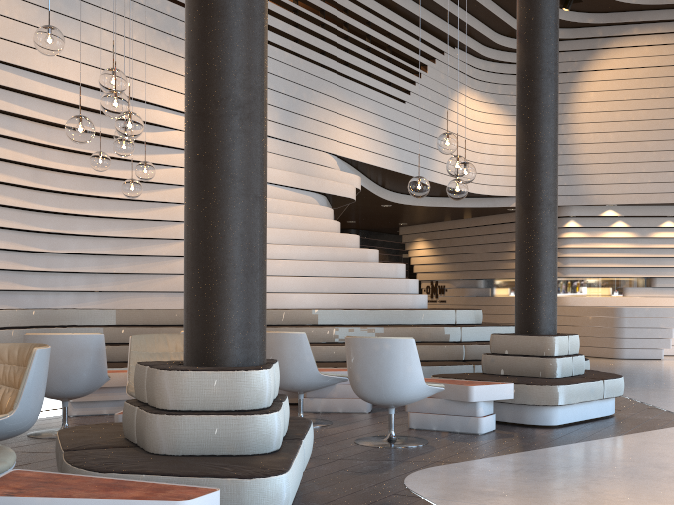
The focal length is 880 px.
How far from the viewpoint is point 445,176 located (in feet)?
46.9

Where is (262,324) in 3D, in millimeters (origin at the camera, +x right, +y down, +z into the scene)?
(-340, 332, 4023)

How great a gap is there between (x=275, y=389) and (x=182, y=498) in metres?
1.33

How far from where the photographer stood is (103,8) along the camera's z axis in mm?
8133

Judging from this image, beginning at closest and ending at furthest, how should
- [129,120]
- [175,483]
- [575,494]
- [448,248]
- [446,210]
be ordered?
[175,483] → [575,494] → [129,120] → [446,210] → [448,248]

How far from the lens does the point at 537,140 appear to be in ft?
25.4

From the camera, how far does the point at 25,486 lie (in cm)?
304

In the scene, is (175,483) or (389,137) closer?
(175,483)

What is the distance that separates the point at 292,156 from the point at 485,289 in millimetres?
8719

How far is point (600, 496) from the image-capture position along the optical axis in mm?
4416

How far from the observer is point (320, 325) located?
30.9ft

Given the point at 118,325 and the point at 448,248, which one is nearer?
the point at 118,325

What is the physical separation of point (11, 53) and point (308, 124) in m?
4.26

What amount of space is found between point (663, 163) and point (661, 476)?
434 inches

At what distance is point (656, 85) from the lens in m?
15.0

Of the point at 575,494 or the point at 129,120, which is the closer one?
the point at 575,494

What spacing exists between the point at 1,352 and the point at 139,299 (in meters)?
3.99

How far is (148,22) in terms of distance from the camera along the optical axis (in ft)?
28.2

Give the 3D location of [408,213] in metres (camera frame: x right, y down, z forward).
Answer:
(1.40, -0.76, 17.13)

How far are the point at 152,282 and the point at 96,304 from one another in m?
0.58

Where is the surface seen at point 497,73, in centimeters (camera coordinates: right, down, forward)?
(286, -317, 1571)

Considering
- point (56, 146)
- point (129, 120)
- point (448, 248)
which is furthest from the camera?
point (448, 248)

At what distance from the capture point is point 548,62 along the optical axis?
7786mm
